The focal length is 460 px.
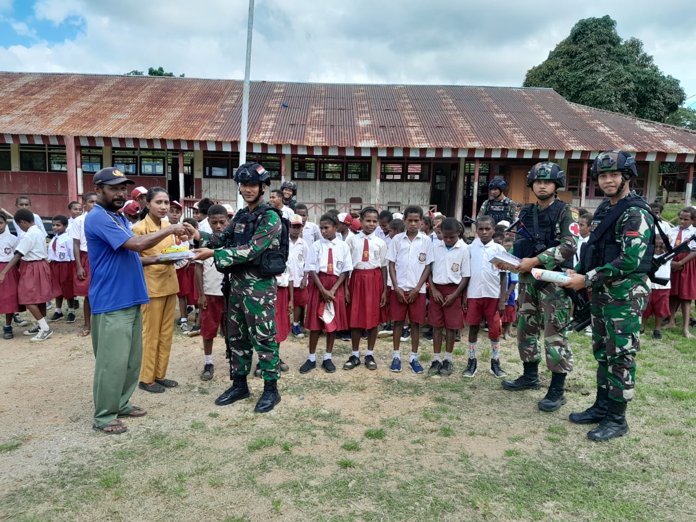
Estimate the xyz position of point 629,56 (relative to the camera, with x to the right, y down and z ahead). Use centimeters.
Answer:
(1495, -1085, 2470)

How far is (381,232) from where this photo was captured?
745 cm

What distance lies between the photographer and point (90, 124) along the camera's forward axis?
51.8 ft

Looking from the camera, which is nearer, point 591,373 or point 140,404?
point 140,404

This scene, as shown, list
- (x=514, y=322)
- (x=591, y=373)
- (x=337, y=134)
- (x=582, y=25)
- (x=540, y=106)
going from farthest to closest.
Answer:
(x=582, y=25), (x=540, y=106), (x=337, y=134), (x=514, y=322), (x=591, y=373)

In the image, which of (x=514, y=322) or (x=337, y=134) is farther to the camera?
(x=337, y=134)

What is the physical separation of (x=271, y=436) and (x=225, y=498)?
0.85m

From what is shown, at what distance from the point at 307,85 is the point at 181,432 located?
1892 cm

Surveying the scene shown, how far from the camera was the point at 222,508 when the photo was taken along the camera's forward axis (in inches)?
110

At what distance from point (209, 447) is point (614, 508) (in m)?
2.78

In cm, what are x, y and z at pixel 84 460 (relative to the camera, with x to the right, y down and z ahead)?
(-190, 143, 334)

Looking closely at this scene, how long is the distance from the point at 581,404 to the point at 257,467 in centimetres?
309

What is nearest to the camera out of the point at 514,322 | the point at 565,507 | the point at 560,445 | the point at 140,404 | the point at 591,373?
the point at 565,507

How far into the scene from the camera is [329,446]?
3.59 m

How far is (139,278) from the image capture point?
3.92 meters

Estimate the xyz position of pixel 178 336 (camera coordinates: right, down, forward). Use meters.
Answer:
(-2.40, 1.07, 6.59)

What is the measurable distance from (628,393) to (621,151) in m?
1.92

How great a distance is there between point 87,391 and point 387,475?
3.21 meters

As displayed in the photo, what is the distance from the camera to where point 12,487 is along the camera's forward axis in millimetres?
3000

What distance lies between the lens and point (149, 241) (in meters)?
3.68

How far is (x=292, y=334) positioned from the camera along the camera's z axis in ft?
22.3

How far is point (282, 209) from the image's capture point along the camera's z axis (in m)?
6.16

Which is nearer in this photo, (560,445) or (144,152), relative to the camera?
(560,445)
